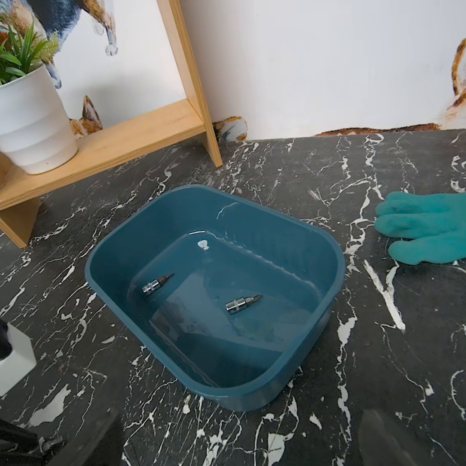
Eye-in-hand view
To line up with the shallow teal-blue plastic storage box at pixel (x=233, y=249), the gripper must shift left.
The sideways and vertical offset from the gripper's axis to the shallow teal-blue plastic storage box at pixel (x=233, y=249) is 14 mm left and 60 mm down.
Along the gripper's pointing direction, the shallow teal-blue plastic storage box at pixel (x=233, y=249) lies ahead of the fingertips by 263 mm.
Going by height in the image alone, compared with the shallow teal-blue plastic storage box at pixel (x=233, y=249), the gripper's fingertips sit lower.
